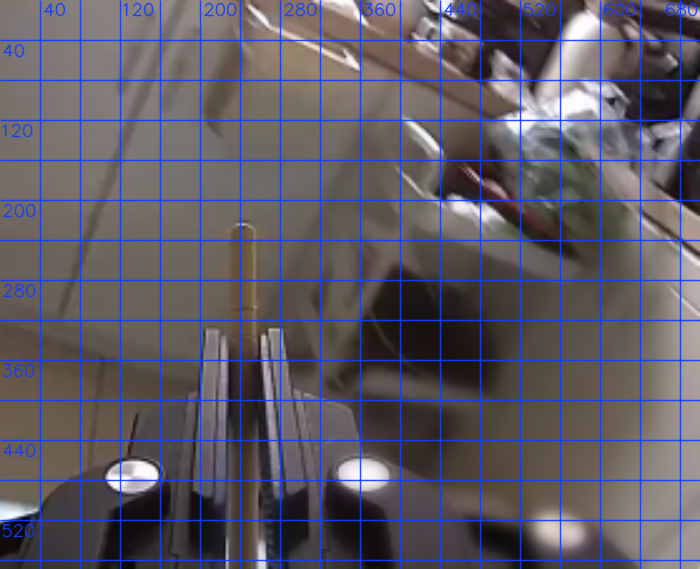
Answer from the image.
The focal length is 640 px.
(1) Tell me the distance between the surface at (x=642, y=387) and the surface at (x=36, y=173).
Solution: It's about 40.7 inches.
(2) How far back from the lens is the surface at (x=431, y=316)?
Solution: The depth is 45.6 inches.
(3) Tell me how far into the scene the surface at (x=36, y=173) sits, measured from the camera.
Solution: Roughly 38.7 inches.
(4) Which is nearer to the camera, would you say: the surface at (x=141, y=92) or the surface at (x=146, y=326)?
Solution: Going with the surface at (x=141, y=92).
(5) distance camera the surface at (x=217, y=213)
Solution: 43.4 inches.
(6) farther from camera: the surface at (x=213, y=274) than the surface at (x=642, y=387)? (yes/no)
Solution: yes
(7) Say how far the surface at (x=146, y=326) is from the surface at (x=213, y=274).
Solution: Around 6.9 inches.
